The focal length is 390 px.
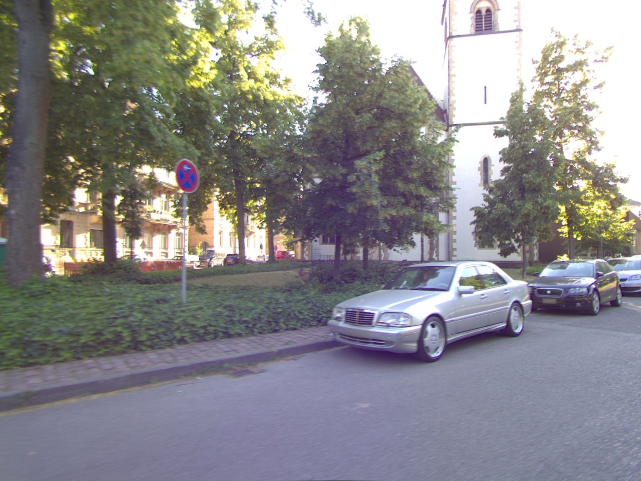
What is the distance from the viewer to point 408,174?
11.0 metres

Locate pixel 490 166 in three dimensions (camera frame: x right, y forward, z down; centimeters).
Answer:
(1462, 3331, -615)

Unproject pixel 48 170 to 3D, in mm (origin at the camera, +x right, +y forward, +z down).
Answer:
(-9440, 14189, -2325)

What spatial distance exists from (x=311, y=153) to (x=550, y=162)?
14241 millimetres

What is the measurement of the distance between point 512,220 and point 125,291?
16.7m

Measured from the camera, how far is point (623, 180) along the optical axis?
2165cm

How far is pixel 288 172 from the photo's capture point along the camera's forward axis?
1183cm

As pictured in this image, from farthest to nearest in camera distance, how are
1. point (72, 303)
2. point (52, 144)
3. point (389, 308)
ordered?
point (52, 144)
point (72, 303)
point (389, 308)

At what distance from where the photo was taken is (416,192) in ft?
35.7

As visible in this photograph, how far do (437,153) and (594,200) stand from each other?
1797 cm

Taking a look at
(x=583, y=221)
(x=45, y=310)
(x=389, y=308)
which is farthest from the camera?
(x=583, y=221)

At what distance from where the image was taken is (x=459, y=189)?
111 ft

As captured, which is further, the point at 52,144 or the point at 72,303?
the point at 52,144

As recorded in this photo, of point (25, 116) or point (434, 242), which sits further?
point (434, 242)

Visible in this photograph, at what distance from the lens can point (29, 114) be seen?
7230 millimetres

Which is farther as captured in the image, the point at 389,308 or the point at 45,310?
the point at 45,310

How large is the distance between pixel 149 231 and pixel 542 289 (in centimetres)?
4244

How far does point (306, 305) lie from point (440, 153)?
6.00 m

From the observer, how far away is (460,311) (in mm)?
6251

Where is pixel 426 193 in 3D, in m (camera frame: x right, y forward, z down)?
(2.94, 10.80, -1.25)

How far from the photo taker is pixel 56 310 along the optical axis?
6228 mm

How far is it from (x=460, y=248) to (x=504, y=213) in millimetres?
14971

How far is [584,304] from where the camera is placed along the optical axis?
389 inches
